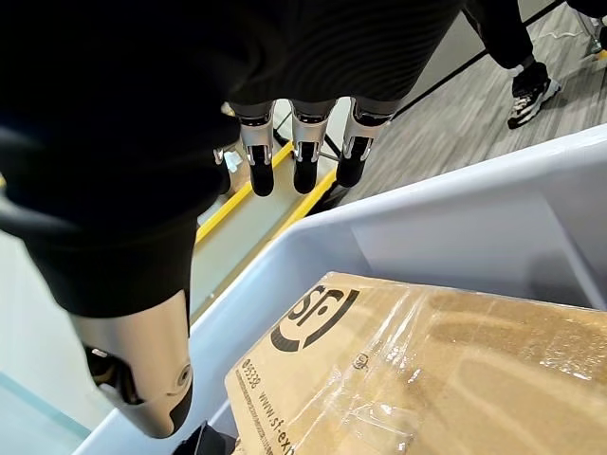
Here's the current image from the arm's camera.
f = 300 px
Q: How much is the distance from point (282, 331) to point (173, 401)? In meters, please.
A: Looks like 0.138 meters.
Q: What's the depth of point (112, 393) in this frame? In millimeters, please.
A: I'd estimate 80 millimeters.
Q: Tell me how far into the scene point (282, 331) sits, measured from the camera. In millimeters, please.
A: 222 millimeters from the camera.
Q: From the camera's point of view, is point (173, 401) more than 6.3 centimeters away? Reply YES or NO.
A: YES
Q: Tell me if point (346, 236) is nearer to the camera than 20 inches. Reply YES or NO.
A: YES
